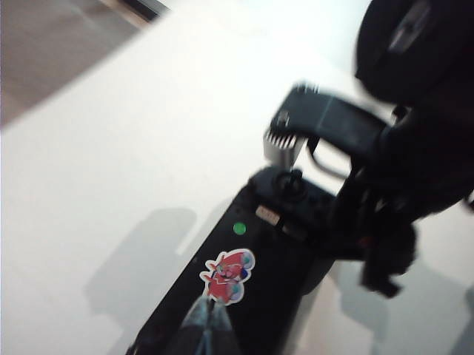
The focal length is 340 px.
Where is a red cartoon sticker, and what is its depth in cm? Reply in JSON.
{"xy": [226, 276], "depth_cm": 23.7}
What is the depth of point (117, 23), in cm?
145.5
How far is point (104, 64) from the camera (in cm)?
33.7
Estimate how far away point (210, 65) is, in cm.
38.8
